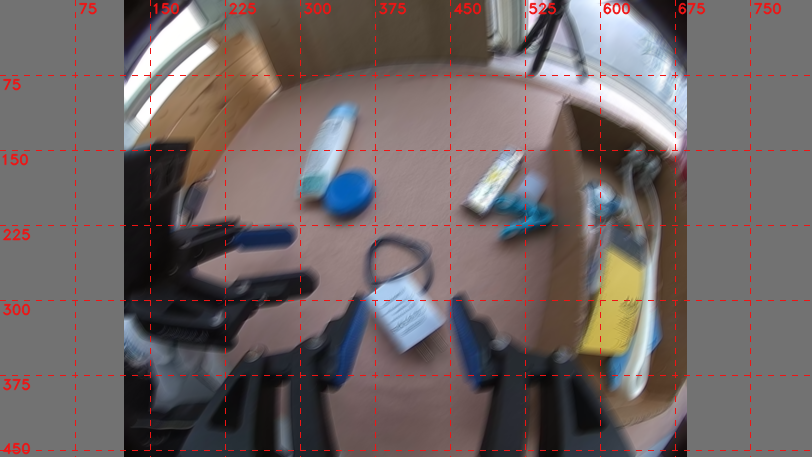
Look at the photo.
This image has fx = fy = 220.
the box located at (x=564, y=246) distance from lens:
4.9 inches
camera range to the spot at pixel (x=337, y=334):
3.2 inches
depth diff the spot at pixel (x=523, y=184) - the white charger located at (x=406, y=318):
1.2 inches
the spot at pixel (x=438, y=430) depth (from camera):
4.8 inches
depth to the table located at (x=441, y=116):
9.1 inches
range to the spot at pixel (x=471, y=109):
8.9 inches
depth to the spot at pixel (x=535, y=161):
7.2 inches
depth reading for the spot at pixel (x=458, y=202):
7.3 inches
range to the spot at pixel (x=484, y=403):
4.9 inches
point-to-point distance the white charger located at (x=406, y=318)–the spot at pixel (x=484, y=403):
3.6 inches
